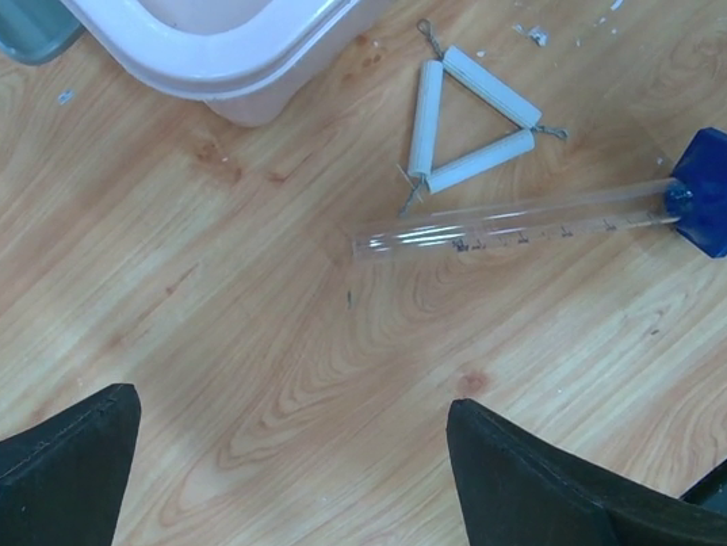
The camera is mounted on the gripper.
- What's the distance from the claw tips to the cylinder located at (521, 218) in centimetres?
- The gap between the jaw tips and the cylinder located at (521, 218) is about 19.4 cm.
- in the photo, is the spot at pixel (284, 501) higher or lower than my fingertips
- The spot at pixel (284, 501) is lower in the photo.
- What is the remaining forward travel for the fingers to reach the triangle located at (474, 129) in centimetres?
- In the gripper's forward direction, the gap from the tips to the triangle located at (474, 129) measures 17.9 cm.
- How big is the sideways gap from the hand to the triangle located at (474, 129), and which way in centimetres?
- The arm's lateral step to align the jaws with the triangle located at (474, 129) is 8.6 cm right.
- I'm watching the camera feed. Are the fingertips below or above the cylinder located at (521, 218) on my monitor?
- The fingertips appear below the cylinder located at (521, 218) in the photo.
